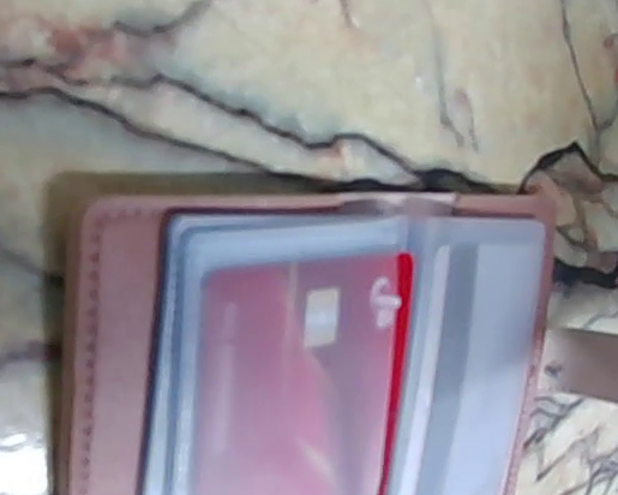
(1) Can you tell how far the red credit card at pixel column 295, row 454 is from the camera? A rough figure will do. Say it as you would aloud.
Solution: Fifteen centimetres.
(2) Let me know the depth of the surface at column 423, row 16. A rough figure will do. Say it as you would aloud.
Solution: Eighteen centimetres.
(3) Of the two, the surface at column 485, row 338 and the surface at column 307, row 202, which one is farther back?
Solution: The surface at column 485, row 338.
(4) Need to know the nearer one: the surface at column 82, row 207 or the surface at column 328, row 125.
Solution: The surface at column 82, row 207.
(5) how far between the surface at column 240, row 433 and the surface at column 329, row 220
A rough figure will do. Say it as you would aloud.
Solution: Four centimetres.
(6) distance the red credit card at pixel column 295, row 454 and the surface at column 82, row 207
A rough figure will do. Say it as you would aloud.
Solution: Six centimetres.
